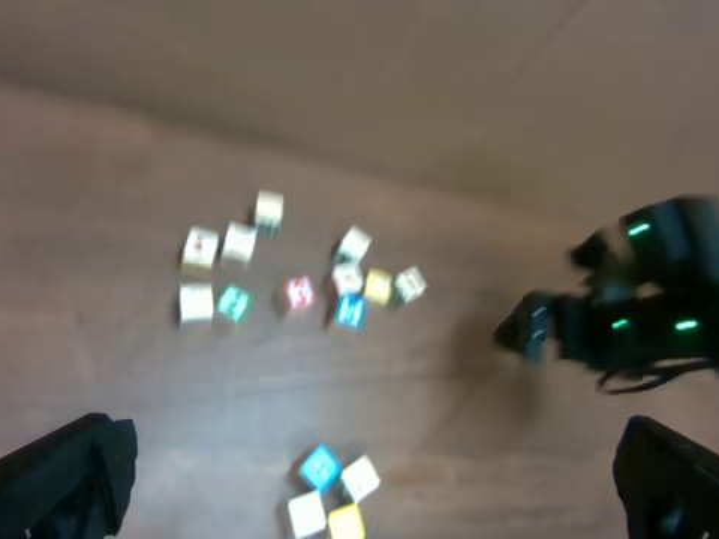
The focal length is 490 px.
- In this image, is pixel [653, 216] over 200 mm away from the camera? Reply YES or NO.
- YES
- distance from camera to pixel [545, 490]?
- about 574 mm
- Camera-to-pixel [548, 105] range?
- about 589 mm
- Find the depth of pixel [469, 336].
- about 628 mm
